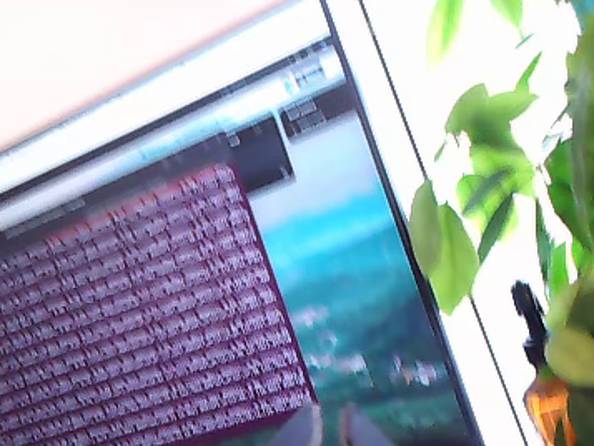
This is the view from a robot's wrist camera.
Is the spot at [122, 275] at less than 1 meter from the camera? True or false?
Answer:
True
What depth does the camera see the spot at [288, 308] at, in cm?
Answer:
About 52.2 centimeters from the camera.
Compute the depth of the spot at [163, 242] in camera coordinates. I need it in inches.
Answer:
Roughly 22.0 inches from the viewpoint.
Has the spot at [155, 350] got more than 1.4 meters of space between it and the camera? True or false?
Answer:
False
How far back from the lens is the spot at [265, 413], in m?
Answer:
It's 0.533 meters away.
